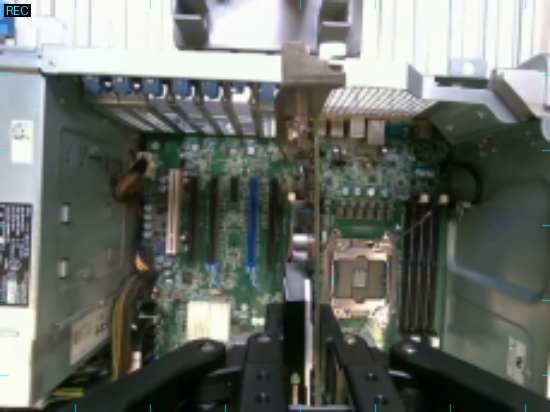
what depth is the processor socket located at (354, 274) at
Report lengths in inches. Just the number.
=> 14.1
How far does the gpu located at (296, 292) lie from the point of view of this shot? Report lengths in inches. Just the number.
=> 5.3
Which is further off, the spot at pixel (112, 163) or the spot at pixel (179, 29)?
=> spot at pixel (179, 29)
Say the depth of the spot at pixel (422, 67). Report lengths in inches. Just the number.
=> 14.7
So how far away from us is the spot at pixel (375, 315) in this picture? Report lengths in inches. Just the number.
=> 14.1
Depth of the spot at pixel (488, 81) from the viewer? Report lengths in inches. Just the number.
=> 8.8
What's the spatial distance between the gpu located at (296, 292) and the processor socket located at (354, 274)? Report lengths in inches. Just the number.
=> 9.4
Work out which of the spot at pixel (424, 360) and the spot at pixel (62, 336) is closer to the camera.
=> spot at pixel (424, 360)
